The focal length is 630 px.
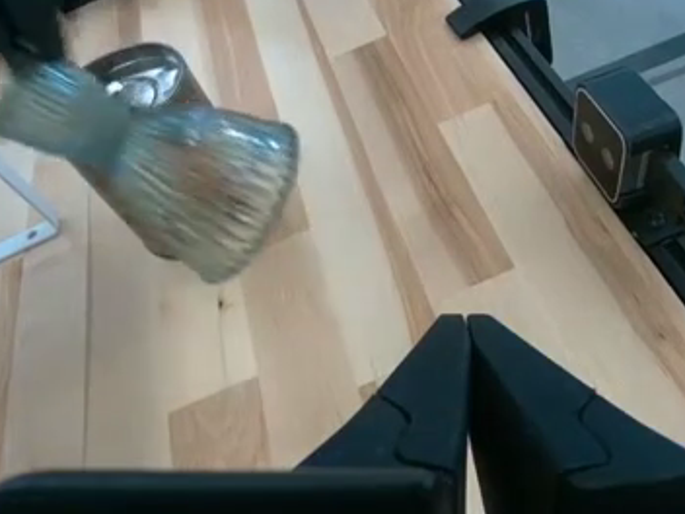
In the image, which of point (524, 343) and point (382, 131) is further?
point (382, 131)

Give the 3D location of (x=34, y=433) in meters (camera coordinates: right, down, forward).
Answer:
(-0.156, 0.090, 0.342)

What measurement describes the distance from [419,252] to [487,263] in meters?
0.037

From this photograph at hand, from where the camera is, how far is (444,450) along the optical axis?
0.062 m

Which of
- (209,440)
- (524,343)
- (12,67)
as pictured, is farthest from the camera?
(209,440)

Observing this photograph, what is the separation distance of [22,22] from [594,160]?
244mm

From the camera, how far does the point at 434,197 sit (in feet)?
1.121

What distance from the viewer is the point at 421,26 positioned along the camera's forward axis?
0.436 metres

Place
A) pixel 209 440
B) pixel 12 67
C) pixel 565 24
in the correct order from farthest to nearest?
pixel 565 24 > pixel 209 440 > pixel 12 67

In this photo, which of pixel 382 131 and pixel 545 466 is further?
pixel 382 131

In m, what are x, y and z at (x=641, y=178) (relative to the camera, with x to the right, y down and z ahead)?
(0.133, -0.035, 0.268)

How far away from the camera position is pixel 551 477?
0.060m

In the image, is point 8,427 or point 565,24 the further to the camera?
point 565,24

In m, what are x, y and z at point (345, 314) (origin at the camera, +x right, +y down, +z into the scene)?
(0.002, 0.029, 0.319)

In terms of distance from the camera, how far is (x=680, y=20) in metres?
1.506

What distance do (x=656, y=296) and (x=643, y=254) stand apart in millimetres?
23

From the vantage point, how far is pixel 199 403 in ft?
1.042

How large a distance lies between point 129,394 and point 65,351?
0.191ft

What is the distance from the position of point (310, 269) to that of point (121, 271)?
12.4 cm

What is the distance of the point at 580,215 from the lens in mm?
303

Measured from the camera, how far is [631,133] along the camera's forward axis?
0.826 ft

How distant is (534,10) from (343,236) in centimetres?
20.9

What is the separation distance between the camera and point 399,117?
389 millimetres
